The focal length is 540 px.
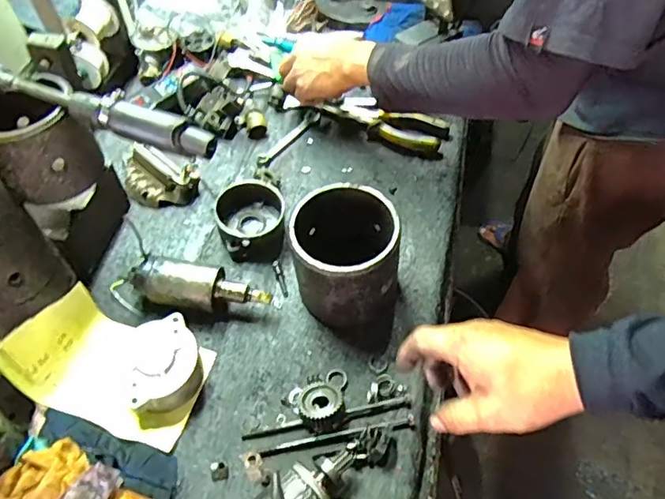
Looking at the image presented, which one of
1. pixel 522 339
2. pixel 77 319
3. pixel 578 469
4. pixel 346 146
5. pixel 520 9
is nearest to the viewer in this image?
pixel 522 339

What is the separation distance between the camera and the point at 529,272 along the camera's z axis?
1.036 metres

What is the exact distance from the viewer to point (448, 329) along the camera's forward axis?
0.437m

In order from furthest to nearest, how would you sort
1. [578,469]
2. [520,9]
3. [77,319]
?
[578,469]
[77,319]
[520,9]

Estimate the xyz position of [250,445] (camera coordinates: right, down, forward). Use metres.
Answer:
(-0.077, 0.185, 0.507)

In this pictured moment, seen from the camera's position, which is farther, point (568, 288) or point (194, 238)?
point (568, 288)

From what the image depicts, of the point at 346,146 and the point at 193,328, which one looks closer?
the point at 193,328

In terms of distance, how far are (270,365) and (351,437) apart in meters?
0.114

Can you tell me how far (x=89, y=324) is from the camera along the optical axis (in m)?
0.558

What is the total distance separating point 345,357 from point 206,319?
158 mm

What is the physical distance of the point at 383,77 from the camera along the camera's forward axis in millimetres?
616

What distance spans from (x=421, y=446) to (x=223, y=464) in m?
0.186

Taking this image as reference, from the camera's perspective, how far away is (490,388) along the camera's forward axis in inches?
15.80

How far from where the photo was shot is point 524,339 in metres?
0.420

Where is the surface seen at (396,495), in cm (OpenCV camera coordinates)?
(5.8, 22.0, 48.2)

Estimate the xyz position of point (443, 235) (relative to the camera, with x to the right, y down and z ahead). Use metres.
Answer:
(0.134, -0.017, 0.648)

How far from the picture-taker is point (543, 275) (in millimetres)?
1026

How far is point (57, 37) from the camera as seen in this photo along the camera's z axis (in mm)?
675

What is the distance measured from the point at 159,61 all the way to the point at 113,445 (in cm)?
56.2

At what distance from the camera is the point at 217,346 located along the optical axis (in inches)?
22.62

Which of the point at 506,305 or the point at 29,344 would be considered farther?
the point at 506,305

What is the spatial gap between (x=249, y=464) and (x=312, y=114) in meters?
0.509

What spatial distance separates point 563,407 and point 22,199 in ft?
1.551
